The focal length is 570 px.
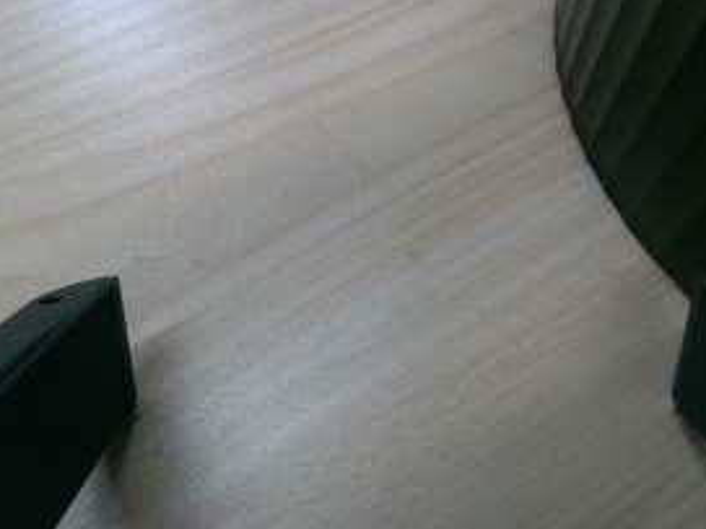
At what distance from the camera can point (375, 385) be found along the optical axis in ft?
0.324

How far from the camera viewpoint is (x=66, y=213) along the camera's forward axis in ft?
0.378

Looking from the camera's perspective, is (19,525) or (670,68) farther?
(670,68)

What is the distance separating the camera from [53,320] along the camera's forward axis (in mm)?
72

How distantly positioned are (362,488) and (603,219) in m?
0.070

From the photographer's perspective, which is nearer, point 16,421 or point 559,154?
point 16,421

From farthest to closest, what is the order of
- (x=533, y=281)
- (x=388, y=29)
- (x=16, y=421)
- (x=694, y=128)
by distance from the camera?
(x=388, y=29), (x=533, y=281), (x=694, y=128), (x=16, y=421)

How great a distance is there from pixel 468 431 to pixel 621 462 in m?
0.026

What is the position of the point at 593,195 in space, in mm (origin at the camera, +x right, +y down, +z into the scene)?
(50, -14, 115)

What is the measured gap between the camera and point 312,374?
10.0cm

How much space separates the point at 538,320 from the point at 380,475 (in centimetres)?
4.0

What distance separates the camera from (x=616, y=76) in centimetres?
10.2

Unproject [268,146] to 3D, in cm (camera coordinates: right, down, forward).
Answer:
(-1.8, -2.6, 12.2)

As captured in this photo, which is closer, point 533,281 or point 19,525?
point 19,525

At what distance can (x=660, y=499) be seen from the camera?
0.090 m

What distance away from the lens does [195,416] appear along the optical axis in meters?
0.097

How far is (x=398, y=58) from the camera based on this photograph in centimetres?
13.3

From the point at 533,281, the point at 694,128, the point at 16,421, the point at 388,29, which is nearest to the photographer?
the point at 16,421

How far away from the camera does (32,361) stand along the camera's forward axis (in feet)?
0.211

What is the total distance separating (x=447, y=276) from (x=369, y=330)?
19 millimetres

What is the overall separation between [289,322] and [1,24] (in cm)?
10.9

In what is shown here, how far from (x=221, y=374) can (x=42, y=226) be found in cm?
5.0

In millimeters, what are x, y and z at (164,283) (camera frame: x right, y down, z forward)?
(-36, 4, 108)
